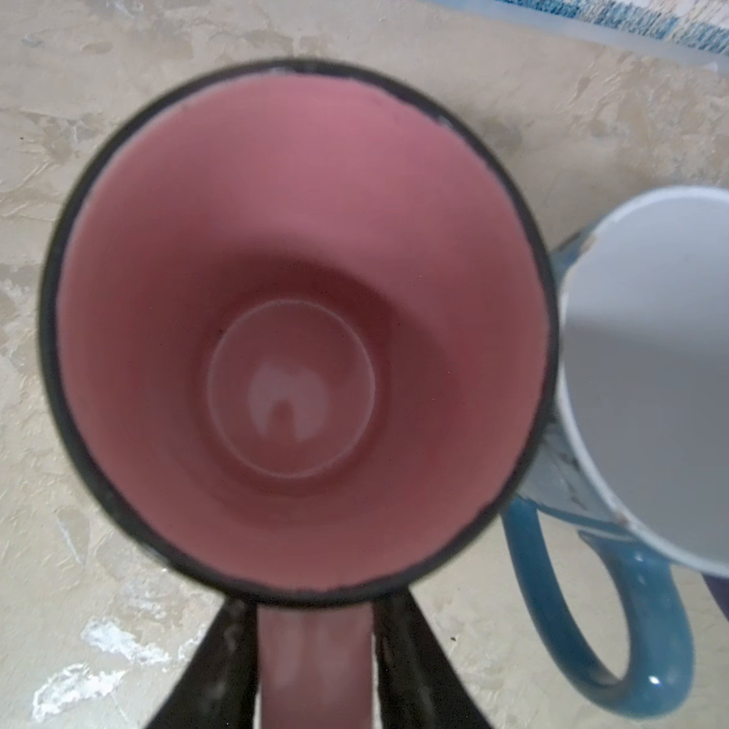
Q1. With y pointing up, when moving the mouse from the blue mug near x=689, y=338 to the handle near x=649, y=692, is the vertical offset positive or negative?
A1. negative

Q2. Looking through the wrist camera, on which side of the gripper would you not find the blue mug near x=689, y=338: right or left?
A2. left

